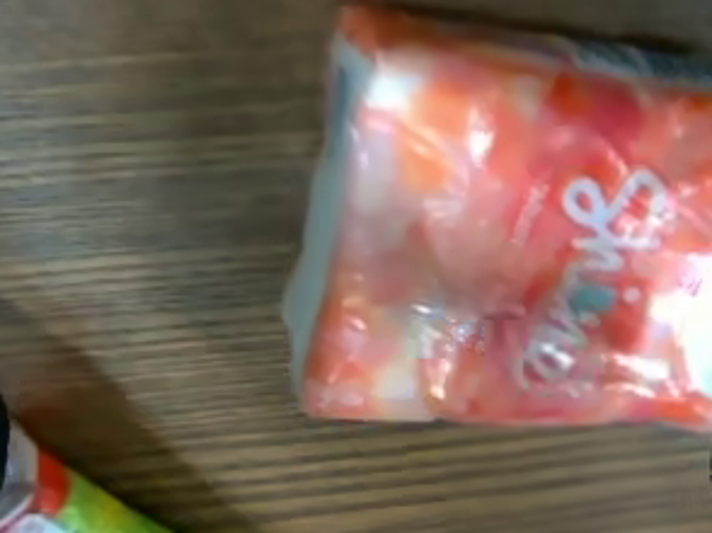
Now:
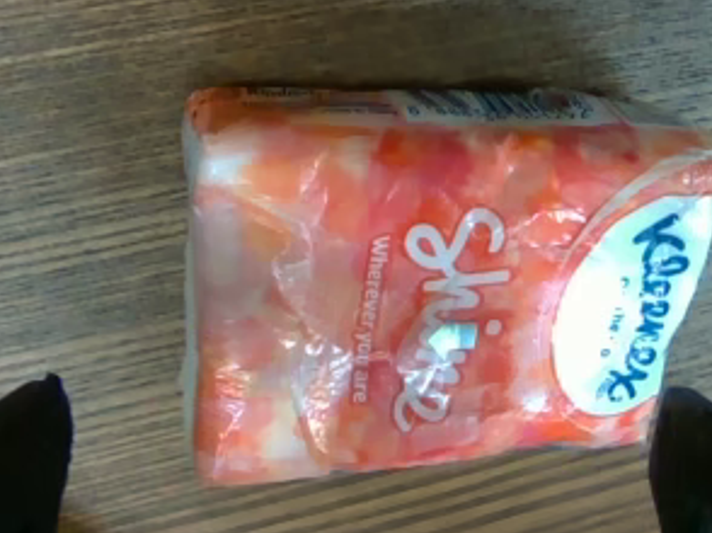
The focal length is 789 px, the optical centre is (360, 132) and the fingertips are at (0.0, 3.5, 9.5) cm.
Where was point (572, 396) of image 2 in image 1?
[694, 376]
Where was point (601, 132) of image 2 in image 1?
out of view
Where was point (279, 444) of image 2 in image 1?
[393, 383]
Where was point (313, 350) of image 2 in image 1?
[446, 292]
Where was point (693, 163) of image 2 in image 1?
out of view
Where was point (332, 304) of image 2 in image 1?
[475, 248]
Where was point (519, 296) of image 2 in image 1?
[665, 266]
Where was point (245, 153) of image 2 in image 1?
[416, 77]
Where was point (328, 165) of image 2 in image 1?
[498, 102]
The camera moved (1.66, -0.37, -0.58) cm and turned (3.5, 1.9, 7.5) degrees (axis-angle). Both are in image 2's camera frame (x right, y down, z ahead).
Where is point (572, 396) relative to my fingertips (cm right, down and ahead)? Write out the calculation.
Same point in image 1: (694, 376)
Lens distortion: small
Corrected for the turn = (694, 376) rotated by (-3.5, -1.9, -7.5) degrees = (702, 381)
Disparity in x = 702 - 572 = 130 px
Pixels from centre = 702 - 360 = 342 px
Depth = (focal length · move right - pixels from centre · move ahead) / disparity = (789 · 1.66 - 342 · (-0.58)) / 130 = (1309.74 - (-198.36)) / 130 = 1508.1 / 130 = 11.6 cm
Right of the camera = (x - centre x) · depth / focal length = (572 - 360) · 11.6 / 789 = 3.1 cm
Down from the camera = (y - centre y) · depth / focal length = (396 - 132) · 11.6 / 789 = 3.9 cm
From the fingertips = (right, down, depth) - fingertips = (3.1, 3.9, 11.6) - (0.0, 3.5, 9.5) = (3.1, 0.4, 2.1) cm
Would the fingertips close on that exact spot? no
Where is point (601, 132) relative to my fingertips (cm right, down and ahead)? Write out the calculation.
Same point in image 1: out of view, so can't triangulate
Depth ≈ 11.1 cm
Right of the camera = (x - centre x) · depth / focal length = (601 - 360) · 11.1 / 789 = 3.4 cm
Down from the camera = (y - centre y) · depth / focal length = (132 - 132) · 11.1 / 789 = 0.0 cm
From the fingertips = (right, down, depth) - fingertips = (3.4, 0.0, 11.1) - (0.0, 3.5, 9.5) = (3.4, -3.5, 1.6) cm
Would the fingertips close on that exact spot? no
